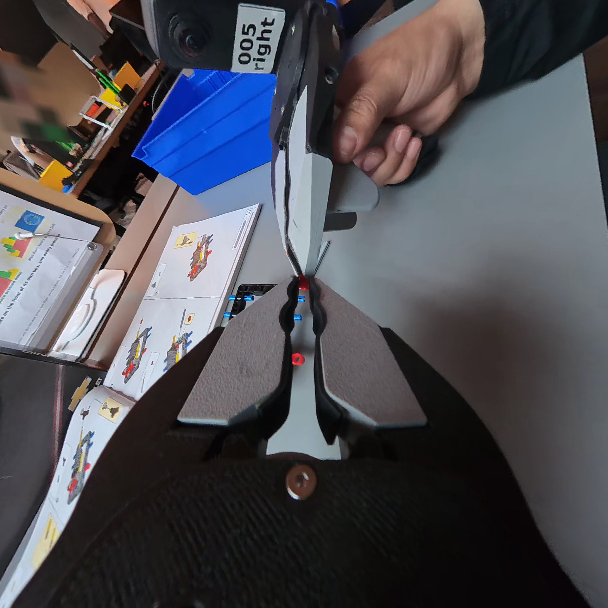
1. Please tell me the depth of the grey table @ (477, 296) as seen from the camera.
The depth is 15.6 centimetres.
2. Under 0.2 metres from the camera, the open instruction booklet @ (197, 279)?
No.
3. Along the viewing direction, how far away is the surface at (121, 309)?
About 43.1 centimetres from the camera.
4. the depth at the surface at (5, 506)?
Depth: 28.9 centimetres.
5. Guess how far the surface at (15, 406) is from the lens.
Its depth is about 28.6 centimetres.
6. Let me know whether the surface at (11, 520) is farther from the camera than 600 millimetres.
No.
